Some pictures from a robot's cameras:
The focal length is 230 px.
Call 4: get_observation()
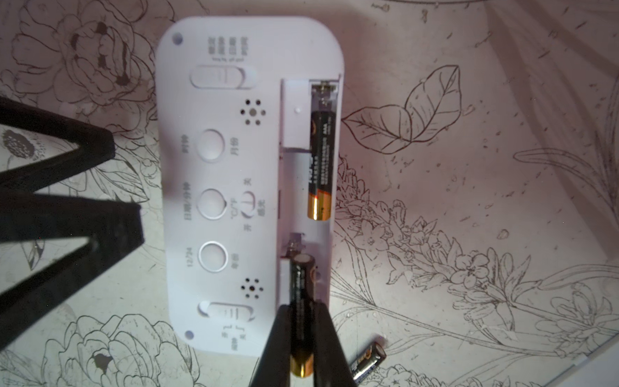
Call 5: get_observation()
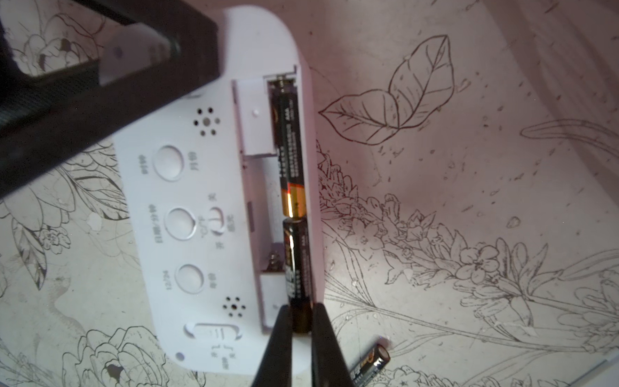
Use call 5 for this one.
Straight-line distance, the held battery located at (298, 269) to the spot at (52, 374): 0.252 m.
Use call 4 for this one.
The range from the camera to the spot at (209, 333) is 0.110 m.
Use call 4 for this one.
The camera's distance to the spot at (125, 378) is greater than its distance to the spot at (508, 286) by 0.028 m.
